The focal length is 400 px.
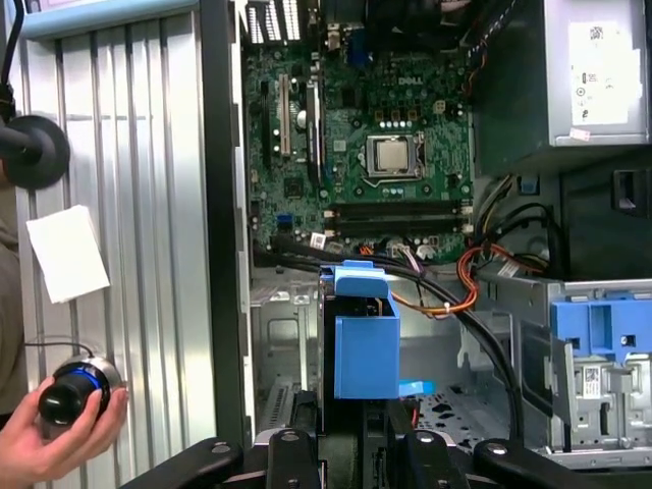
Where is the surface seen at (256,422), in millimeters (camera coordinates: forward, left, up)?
(327, 57, -141)

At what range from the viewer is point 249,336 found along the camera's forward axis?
296 millimetres

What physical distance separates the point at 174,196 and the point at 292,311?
0.615 feet

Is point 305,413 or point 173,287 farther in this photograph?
point 173,287

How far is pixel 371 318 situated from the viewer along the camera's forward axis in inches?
4.81

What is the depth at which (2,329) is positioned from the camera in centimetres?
56.8

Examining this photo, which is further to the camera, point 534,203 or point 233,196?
point 534,203

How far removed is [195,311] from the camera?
458 mm

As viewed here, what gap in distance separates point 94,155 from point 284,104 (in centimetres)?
22.6

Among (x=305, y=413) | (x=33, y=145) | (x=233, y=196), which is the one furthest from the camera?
(x=33, y=145)

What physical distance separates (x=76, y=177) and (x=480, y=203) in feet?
1.508

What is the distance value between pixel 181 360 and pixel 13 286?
36.5cm

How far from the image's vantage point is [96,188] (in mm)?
455

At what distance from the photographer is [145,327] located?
1.506 feet

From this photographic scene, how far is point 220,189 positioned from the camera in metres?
0.286

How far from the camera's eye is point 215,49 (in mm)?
285

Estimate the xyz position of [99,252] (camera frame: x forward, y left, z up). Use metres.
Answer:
(0.453, 0.257, -0.003)

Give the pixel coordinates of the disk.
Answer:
(363, 346)
